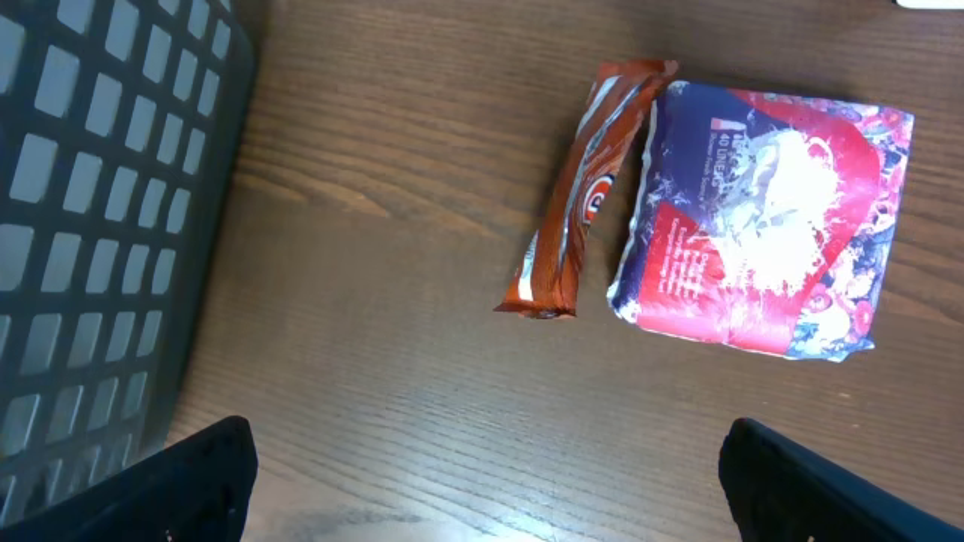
> Is the orange-brown bar at (539, 295) on the gripper's line, within 4 cm?
no
> From the wrist camera view, how far is the red-blue-white foil pack at (768, 202) from the fingertips? [centimetres] Number only.
21
